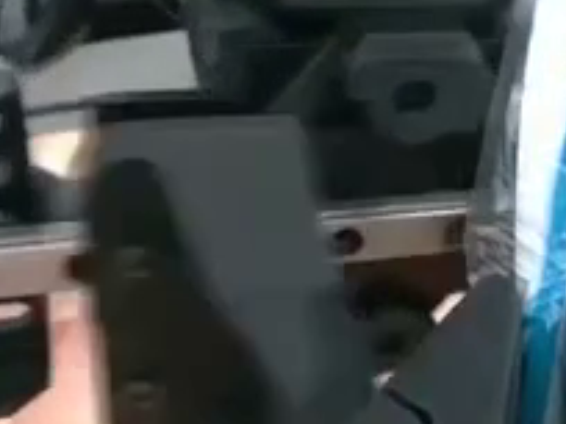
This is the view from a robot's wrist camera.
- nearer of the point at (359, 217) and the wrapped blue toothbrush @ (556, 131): The wrapped blue toothbrush @ (556, 131)
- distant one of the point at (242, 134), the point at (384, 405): The point at (242, 134)
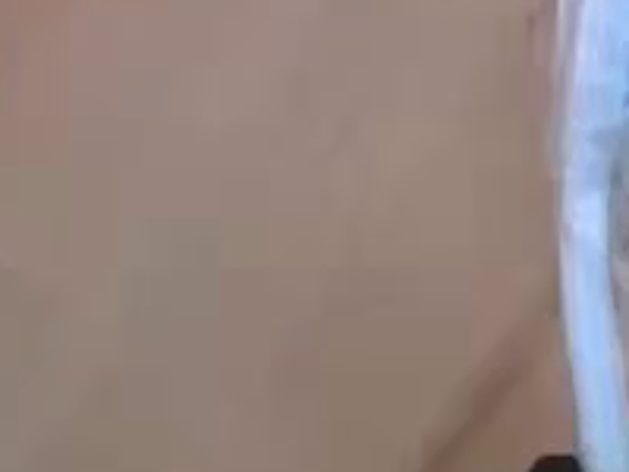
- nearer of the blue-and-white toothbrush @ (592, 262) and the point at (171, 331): The blue-and-white toothbrush @ (592, 262)
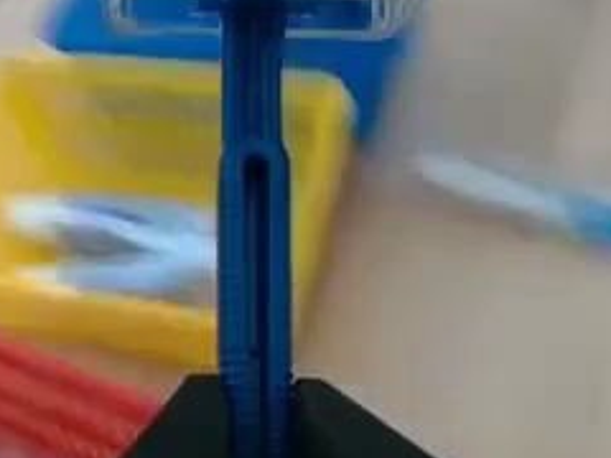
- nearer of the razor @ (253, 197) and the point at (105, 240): The razor @ (253, 197)
